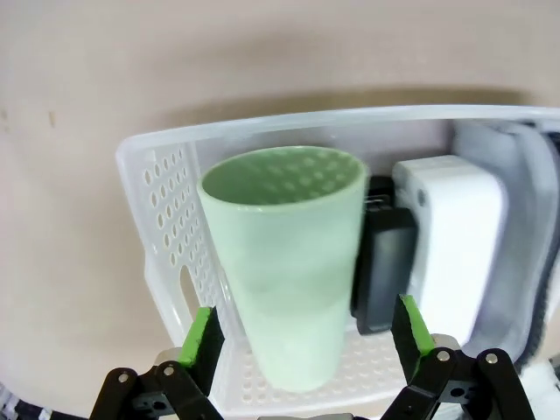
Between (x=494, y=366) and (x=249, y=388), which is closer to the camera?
(x=494, y=366)

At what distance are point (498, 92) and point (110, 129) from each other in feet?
0.946

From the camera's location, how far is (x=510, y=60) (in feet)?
0.581

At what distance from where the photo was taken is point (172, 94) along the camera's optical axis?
18.6 centimetres

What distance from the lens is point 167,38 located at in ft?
0.554

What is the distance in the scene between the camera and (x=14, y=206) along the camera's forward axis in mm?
211

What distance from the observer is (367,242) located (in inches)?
6.84

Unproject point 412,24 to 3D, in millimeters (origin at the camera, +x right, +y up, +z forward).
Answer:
(84, 134, 169)

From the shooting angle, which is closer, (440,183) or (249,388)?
(440,183)

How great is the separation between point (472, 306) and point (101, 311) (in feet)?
1.044

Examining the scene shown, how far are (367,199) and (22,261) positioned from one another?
32.3cm

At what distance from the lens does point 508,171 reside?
0.485ft

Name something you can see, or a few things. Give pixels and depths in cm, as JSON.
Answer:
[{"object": "cup", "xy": [284, 254], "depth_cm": 14.1}, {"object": "stapler", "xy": [382, 271], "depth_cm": 17.9}]

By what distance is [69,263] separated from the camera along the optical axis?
0.785ft

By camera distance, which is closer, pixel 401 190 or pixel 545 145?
pixel 545 145

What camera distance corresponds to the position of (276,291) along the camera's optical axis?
155mm

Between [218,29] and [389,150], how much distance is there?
140 millimetres

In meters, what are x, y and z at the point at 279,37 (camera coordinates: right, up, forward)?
(-0.004, 0.117, 0.174)
